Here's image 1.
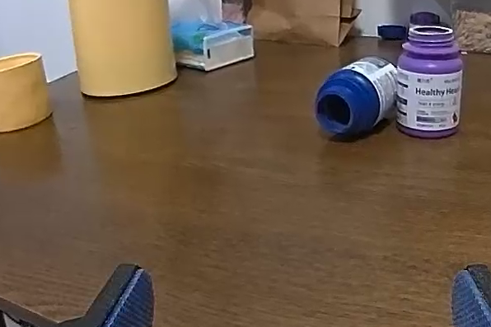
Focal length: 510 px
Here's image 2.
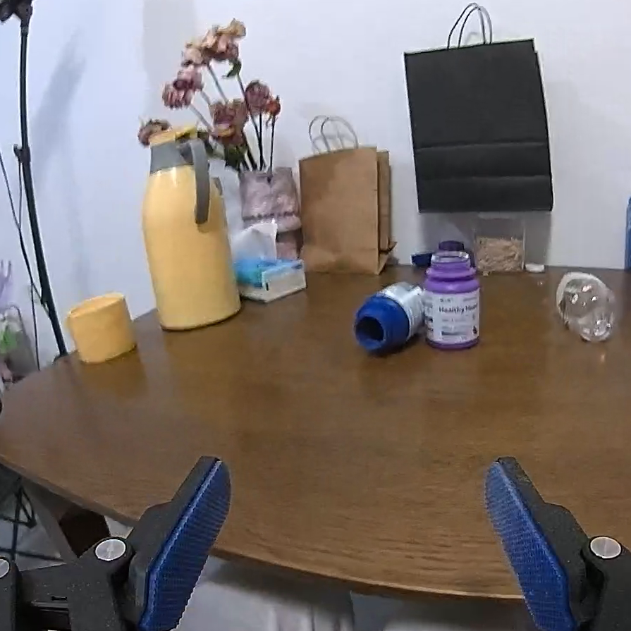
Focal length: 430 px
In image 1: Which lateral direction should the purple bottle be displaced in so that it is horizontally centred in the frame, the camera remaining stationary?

left

